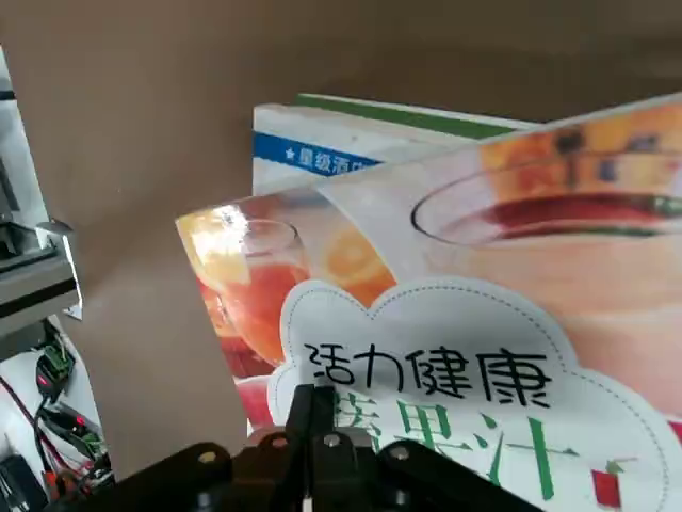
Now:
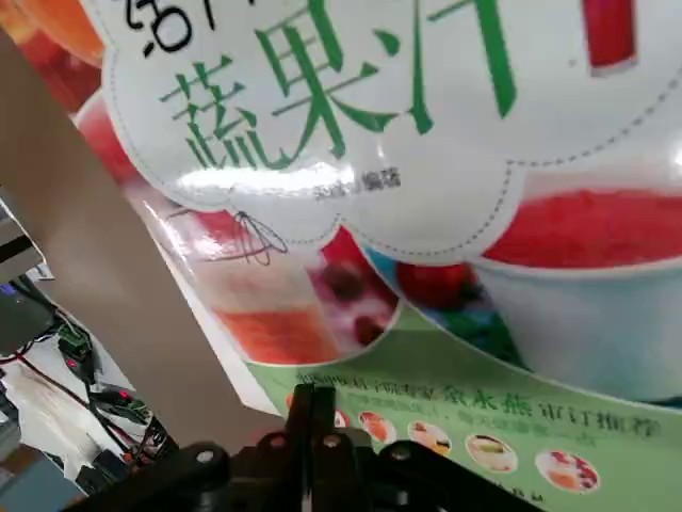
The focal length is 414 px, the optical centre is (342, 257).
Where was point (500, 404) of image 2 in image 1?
out of view
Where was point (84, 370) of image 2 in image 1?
[53, 391]
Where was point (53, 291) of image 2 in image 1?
[68, 324]
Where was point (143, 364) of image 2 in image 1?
[128, 415]
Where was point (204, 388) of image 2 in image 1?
hidden
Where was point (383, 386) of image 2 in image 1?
out of view
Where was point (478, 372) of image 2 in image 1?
out of view
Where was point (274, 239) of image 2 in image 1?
hidden
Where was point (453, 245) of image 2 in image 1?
out of view
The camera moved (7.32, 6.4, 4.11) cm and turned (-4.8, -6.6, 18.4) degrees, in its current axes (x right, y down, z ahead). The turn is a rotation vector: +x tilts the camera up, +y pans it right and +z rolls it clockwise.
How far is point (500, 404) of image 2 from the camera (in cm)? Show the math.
Same point in image 1: out of view, so can't triangulate
Depth by eye: about 11.9 cm
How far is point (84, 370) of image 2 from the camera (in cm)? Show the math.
Same point in image 1: (53, 391)
Lens distortion: small
Corrected for the turn = (53, 391) rotated by (4.8, 6.6, -18.4) degrees = (171, 416)
Disparity in x = 171 - 84 = 87 px
Pixels from centre = 171 - 342 = -171 px
Depth = (focal length * move right - pixels from centre * move ahead) / disparity = (414 * 7.32 - (-171) * 4.11) / 87 = (3030.48 - (-702.81)) / 87 = 3733.29 / 87 = 42.9 cm
